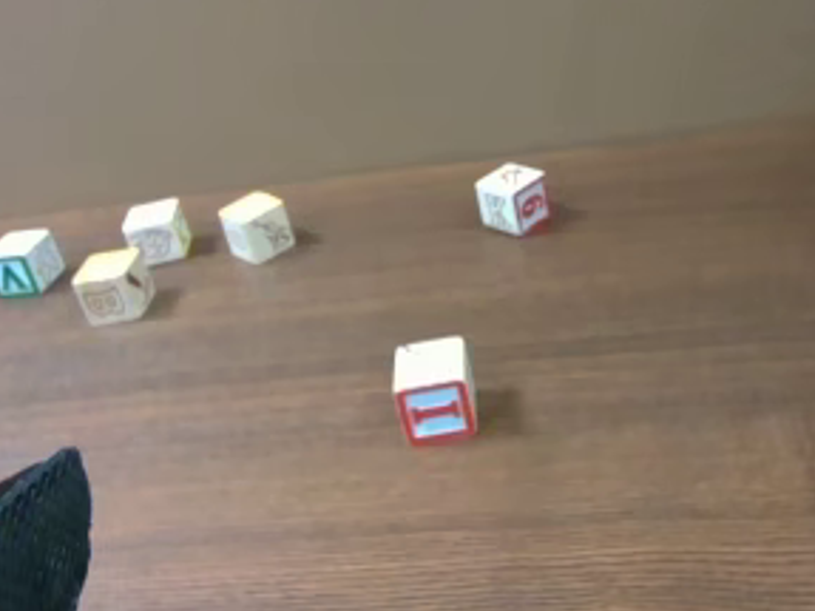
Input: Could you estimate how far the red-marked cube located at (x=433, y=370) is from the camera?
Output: 38.4 cm
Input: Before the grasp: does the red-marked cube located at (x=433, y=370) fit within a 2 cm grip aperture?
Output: nope
